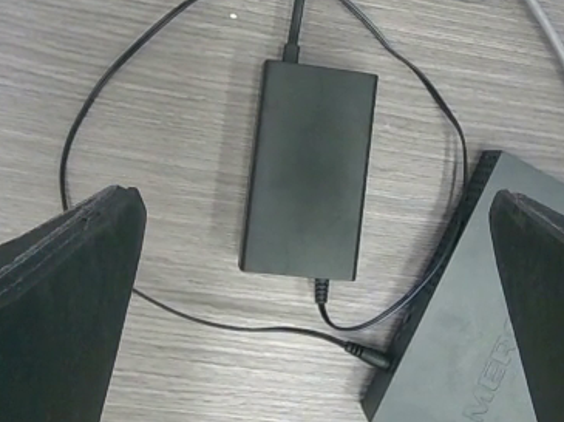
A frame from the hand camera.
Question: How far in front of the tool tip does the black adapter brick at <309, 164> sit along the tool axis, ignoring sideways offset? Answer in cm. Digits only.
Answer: 9.5

